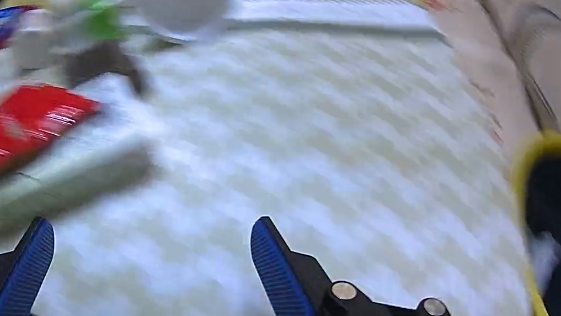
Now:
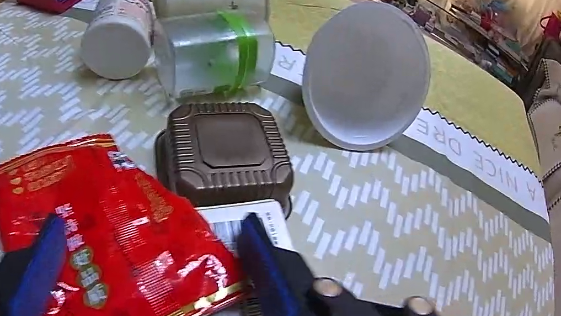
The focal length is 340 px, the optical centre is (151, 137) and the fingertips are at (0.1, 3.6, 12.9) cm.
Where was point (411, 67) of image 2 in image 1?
out of view
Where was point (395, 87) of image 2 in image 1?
out of view
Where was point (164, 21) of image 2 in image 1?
[61, 21]
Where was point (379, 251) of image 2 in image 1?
[222, 87]
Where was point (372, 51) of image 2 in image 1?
out of view
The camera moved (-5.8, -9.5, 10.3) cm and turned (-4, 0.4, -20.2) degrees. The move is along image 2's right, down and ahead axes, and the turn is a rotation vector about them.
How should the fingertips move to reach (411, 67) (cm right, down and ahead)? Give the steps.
In image 1: out of view, so can't triangulate
Estimated depth ≈ 16.3 cm
Right of the camera ≈ 16.2 cm
Down from the camera ≈ -4.4 cm
Offset = (right, down, depth) - fingertips = (16.2, -4.4, 16.3) - (0.1, 3.6, 12.9) = (16.1, -8.0, 3.4) cm
Between the fingers? no
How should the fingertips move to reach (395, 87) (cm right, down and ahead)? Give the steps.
In image 1: out of view, so can't triangulate
Estimated depth ≈ 17.3 cm
Right of the camera ≈ 15.4 cm
Down from the camera ≈ -3.1 cm
Offset = (right, down, depth) - fingertips = (15.4, -3.1, 17.3) - (0.1, 3.6, 12.9) = (15.3, -6.7, 4.4) cm
Between the fingers? no
